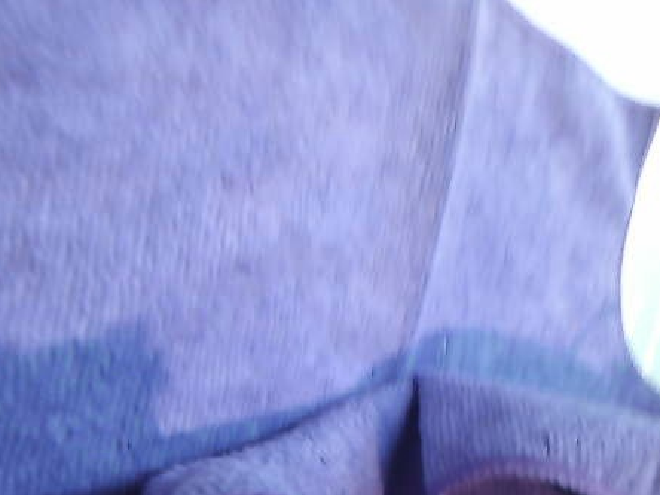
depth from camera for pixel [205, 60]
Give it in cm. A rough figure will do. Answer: Looks like 15cm.
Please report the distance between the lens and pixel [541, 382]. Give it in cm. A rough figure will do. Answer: Pixel [541, 382] sits about 28cm away.
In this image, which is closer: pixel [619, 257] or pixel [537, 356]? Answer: It's pixel [537, 356].
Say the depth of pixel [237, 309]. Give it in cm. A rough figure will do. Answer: Close to 16cm.
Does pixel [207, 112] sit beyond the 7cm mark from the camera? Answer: Yes
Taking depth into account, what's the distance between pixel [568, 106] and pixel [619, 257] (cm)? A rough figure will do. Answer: 9cm
